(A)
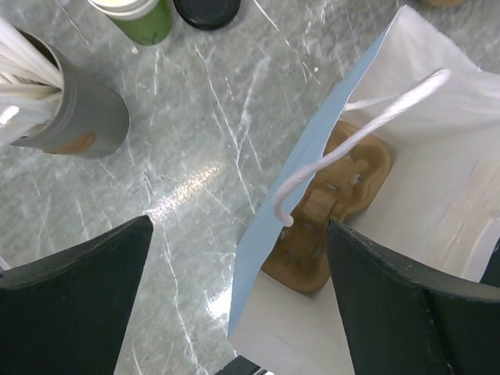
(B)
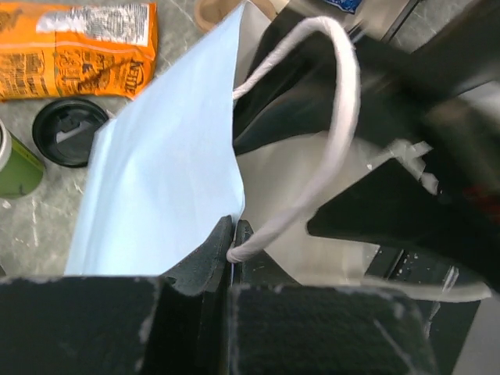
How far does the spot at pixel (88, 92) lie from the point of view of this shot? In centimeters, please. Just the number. 42.4
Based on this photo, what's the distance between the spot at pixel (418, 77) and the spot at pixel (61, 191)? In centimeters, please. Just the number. 43.0
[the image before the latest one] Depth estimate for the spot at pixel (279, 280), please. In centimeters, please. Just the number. 38.3
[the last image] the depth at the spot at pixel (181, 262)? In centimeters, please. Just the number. 9.1
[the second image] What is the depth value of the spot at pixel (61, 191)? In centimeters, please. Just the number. 40.3
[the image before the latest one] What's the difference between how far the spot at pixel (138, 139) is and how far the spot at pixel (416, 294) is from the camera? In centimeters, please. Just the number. 36.1
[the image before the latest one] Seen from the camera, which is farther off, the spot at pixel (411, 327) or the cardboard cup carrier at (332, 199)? cardboard cup carrier at (332, 199)
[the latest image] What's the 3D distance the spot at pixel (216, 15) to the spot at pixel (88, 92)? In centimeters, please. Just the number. 22.1
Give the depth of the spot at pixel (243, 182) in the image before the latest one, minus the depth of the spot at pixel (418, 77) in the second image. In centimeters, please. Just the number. 32.3
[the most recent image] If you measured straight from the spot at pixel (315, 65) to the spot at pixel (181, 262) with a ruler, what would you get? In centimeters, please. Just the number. 9.3
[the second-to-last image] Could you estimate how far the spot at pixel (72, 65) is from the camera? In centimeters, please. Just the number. 29.9
